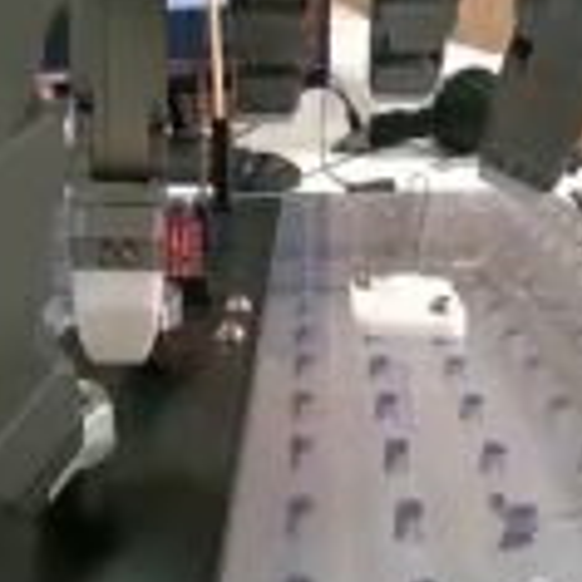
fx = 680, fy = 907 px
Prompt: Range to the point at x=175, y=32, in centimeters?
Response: Estimated at 108.6cm.

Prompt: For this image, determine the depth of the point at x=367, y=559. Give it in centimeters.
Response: About 14.1cm.

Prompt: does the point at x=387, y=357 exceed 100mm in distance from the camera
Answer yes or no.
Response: yes

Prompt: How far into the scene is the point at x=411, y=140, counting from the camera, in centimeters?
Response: About 111.3cm.

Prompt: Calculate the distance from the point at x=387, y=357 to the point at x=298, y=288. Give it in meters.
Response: Straight line: 0.070m.

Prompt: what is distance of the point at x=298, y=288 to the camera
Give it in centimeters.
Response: Close to 29.0cm.

